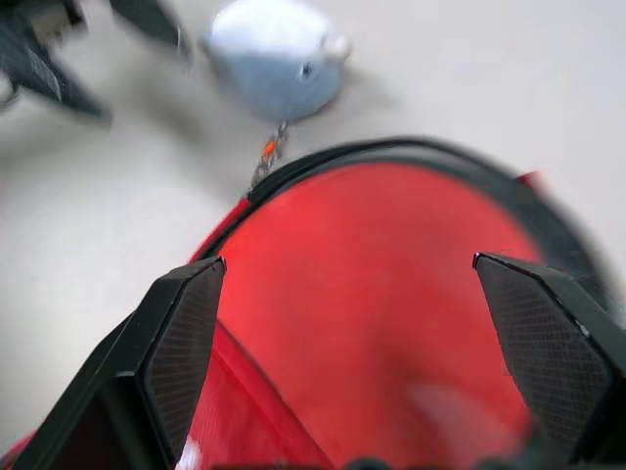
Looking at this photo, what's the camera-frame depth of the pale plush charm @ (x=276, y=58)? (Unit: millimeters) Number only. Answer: 232
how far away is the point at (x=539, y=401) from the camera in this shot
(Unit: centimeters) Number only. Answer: 7.5
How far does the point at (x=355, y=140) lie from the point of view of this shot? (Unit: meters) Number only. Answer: 0.230
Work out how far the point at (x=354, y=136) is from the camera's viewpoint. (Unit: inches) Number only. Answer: 9.1
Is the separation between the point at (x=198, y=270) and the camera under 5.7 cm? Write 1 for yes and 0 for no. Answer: 0
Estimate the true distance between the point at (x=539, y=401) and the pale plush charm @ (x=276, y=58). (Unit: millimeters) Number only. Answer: 220
